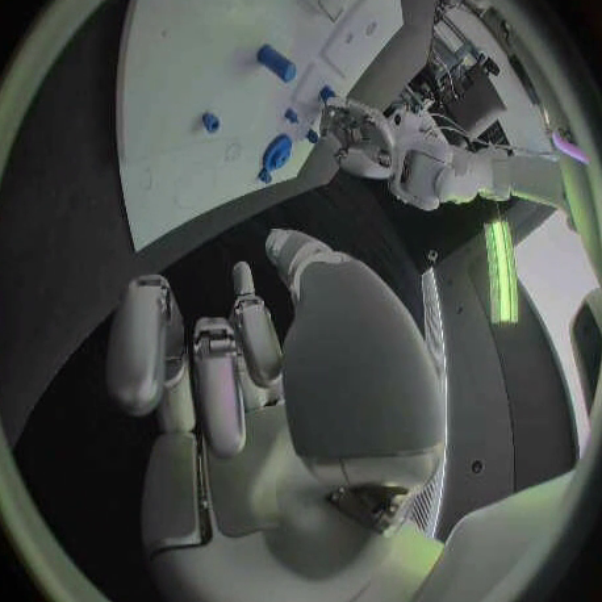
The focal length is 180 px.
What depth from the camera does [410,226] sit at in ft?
8.325

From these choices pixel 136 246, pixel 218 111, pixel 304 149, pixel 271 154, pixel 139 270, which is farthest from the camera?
pixel 304 149

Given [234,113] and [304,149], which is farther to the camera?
[304,149]

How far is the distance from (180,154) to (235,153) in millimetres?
87

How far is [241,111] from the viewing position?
145 mm

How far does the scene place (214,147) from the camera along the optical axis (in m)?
0.159

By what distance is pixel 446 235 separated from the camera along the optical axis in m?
2.438

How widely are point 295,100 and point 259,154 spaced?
0.087 metres

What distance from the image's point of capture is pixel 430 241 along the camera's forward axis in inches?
99.42

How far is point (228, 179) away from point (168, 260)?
0.149 metres

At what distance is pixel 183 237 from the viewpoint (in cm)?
24.5

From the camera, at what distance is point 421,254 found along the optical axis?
2616 millimetres

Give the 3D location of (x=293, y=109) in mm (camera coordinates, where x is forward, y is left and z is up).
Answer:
(210, 8, 231)

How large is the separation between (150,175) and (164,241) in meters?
0.117

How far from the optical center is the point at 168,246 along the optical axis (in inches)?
8.89

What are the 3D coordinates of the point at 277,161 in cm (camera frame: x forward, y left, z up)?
(26.7, 3.7, 19.1)

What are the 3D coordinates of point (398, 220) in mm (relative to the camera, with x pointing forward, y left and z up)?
(2551, -1596, 1043)

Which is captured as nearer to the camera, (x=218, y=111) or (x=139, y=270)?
(x=218, y=111)

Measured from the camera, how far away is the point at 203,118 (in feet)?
0.370

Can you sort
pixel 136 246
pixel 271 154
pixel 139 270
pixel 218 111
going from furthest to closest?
1. pixel 271 154
2. pixel 139 270
3. pixel 136 246
4. pixel 218 111

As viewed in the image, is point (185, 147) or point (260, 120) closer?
point (185, 147)

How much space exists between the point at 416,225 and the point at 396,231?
1.224 ft

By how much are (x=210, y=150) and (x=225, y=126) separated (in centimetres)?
2.8
